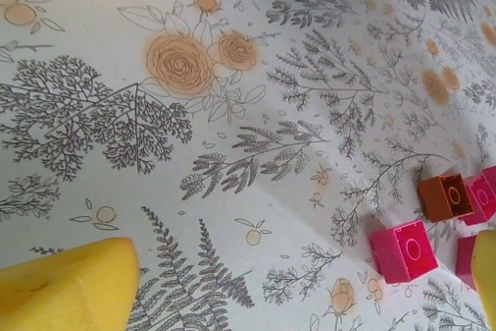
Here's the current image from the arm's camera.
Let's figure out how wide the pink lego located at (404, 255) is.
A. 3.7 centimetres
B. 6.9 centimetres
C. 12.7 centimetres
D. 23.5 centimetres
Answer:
A
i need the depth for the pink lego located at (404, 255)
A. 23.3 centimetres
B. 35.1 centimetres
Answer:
A
